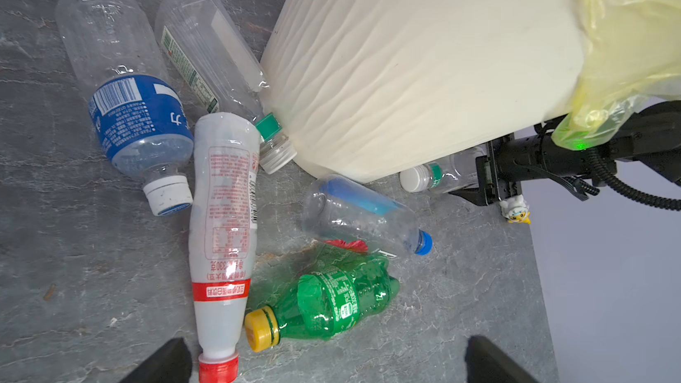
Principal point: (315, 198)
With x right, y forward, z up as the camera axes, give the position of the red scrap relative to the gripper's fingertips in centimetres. 2.7, 20.5, 0.2
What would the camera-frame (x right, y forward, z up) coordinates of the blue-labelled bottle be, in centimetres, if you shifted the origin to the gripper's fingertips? -13.0, 10.1, 9.8
